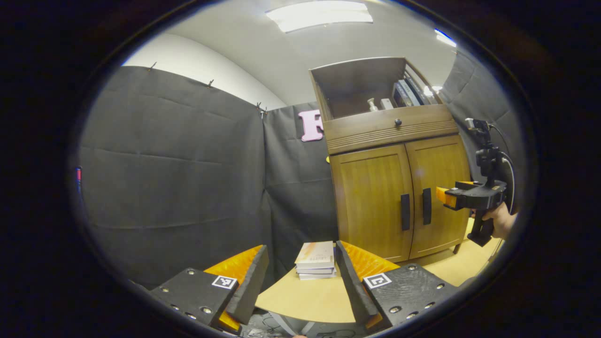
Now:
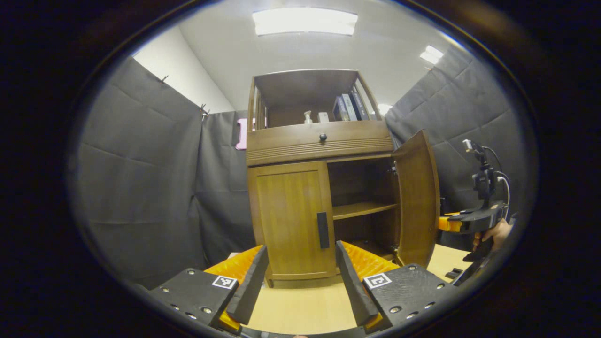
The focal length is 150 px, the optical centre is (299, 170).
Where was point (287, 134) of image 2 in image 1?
[363, 121]
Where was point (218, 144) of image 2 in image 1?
[283, 138]
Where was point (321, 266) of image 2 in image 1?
[397, 251]
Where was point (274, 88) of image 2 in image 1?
[331, 80]
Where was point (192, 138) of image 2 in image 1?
[256, 135]
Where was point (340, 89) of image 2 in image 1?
[393, 76]
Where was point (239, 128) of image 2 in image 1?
[302, 121]
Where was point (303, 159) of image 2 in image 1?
[382, 145]
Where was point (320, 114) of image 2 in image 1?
[383, 101]
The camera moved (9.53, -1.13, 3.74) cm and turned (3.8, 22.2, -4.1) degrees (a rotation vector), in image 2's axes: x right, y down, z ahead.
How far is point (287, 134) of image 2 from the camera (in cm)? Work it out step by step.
Same point in image 1: (363, 121)
Lens distortion: too large to triangulate
Depth ≈ 58.6 cm
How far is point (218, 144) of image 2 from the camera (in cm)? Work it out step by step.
Same point in image 1: (283, 138)
Lens distortion: too large to triangulate
Depth ≈ 116.7 cm
